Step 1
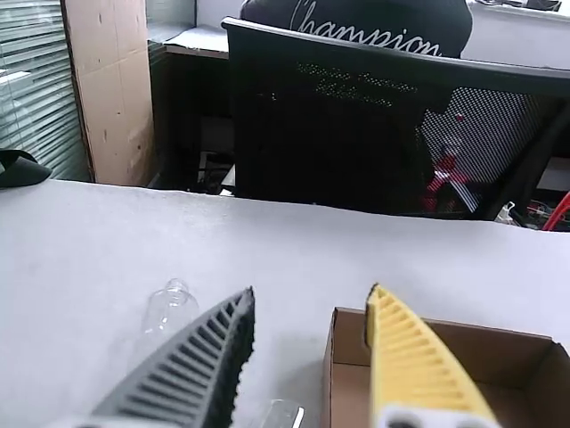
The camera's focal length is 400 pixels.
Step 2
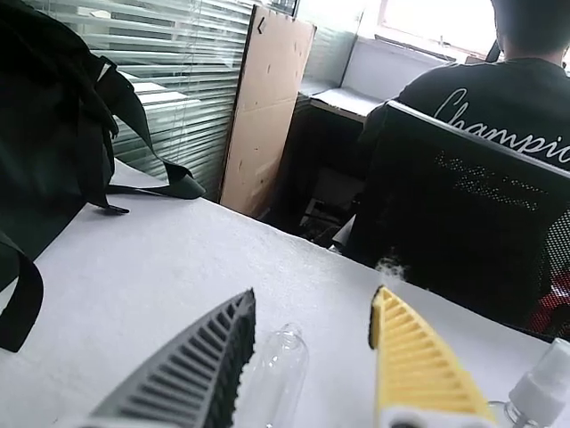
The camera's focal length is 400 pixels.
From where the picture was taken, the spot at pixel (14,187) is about 36.7 cm away.
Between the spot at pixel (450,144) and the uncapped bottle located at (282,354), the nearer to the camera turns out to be the uncapped bottle located at (282,354).
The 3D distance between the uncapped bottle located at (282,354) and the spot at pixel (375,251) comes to 37.0 cm.
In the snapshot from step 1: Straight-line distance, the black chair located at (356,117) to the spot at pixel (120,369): 40.7 cm.
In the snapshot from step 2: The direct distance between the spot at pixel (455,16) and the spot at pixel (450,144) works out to 167.4 cm.
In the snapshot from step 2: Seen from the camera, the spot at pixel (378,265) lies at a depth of 66.6 cm.
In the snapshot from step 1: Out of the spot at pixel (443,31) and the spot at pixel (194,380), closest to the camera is the spot at pixel (194,380).
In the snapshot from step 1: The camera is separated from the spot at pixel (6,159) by 50.3 cm.
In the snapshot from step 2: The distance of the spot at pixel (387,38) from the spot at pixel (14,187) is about 183.3 cm.
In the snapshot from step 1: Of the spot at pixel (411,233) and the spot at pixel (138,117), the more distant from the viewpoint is the spot at pixel (138,117).
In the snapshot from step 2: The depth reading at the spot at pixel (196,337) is 10.5 cm.
